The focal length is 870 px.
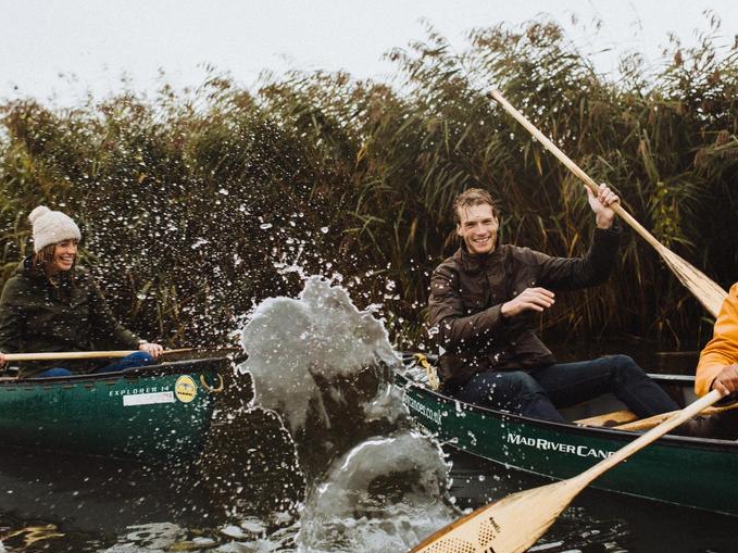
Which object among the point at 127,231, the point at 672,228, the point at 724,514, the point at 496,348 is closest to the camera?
the point at 724,514

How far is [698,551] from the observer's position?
128 inches

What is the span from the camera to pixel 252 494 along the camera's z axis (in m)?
4.07

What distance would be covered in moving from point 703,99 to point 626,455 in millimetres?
4387

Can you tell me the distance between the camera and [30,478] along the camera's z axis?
183 inches

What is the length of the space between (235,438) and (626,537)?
8.07ft

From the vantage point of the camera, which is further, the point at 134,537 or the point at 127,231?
the point at 127,231

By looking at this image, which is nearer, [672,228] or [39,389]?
[39,389]

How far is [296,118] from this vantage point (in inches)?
294

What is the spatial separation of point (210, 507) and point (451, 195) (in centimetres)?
354

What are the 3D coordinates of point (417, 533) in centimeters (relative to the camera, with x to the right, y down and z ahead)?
(20, 104, 351)

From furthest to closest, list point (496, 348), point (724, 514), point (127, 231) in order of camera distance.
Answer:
point (127, 231)
point (496, 348)
point (724, 514)

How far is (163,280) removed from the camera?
7341mm

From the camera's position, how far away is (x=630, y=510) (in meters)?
3.70

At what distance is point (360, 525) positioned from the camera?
3.57 meters

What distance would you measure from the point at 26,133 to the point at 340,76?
2.97 m

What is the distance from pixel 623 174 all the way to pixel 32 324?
4.30m

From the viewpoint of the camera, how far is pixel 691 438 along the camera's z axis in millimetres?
3405

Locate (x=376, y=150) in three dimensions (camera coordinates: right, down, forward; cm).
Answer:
(6, -104, 716)

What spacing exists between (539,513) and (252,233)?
16.1 ft

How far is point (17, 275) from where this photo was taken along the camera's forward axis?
4997 mm

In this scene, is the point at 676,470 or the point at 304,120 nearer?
the point at 676,470

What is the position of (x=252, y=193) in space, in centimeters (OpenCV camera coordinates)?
(-101, -71, 751)
